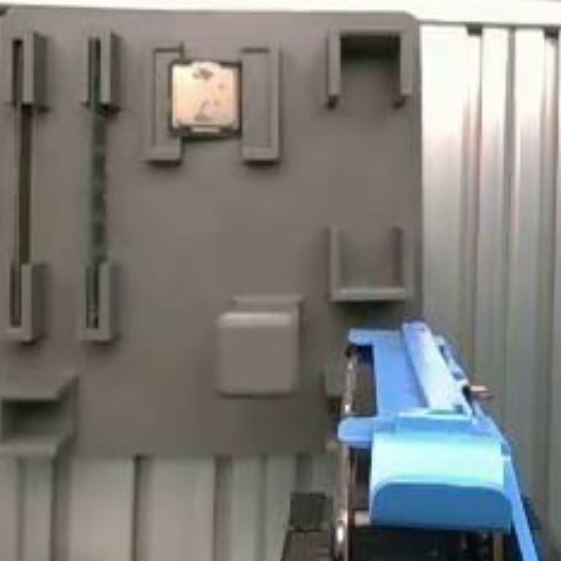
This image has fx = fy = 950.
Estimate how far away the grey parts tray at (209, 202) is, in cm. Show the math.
Actual span ≈ 21.3 cm
Edges: (202, 454), (209, 15)
Apparent span = √((209 - 202)² + (454 - 15)²) = 439 px
Distance = focal length × actual span / apparent span = 950 × 21.3 / 439 = 46.1 cm
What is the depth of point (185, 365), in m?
0.457
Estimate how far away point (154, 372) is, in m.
0.456
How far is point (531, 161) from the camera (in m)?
0.482
